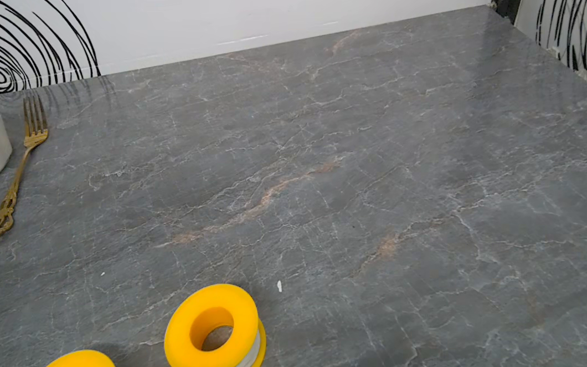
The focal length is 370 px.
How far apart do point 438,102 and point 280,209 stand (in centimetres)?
20.7

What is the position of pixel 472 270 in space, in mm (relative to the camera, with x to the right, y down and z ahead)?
(124, 57, 255)

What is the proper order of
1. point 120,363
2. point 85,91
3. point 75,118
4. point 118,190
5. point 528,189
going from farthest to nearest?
point 85,91
point 75,118
point 118,190
point 528,189
point 120,363

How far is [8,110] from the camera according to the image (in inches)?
20.14

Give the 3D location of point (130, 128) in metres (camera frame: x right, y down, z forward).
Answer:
(-0.189, -0.058, 0.437)

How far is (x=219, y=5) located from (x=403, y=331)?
478 mm

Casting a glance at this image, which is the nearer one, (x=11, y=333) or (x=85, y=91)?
(x=11, y=333)

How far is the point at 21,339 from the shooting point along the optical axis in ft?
0.85

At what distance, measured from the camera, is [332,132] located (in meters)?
0.38

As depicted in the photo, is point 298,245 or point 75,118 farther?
point 75,118

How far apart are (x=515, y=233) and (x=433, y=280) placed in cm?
7.5

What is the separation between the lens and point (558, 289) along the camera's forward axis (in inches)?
9.31

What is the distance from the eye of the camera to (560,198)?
288 millimetres

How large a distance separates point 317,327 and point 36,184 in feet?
1.07

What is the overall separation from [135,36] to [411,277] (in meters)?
0.50

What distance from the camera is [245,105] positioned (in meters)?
0.44

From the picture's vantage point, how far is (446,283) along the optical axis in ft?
0.82

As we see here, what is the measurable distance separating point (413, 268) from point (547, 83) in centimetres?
27.4

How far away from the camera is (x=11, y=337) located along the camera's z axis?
262mm

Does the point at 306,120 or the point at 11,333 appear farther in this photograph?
the point at 306,120

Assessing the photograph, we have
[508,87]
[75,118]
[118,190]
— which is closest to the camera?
[118,190]

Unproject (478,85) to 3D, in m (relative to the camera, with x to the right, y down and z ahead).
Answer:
(0.202, -0.099, 0.410)

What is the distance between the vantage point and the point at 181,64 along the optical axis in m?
0.54
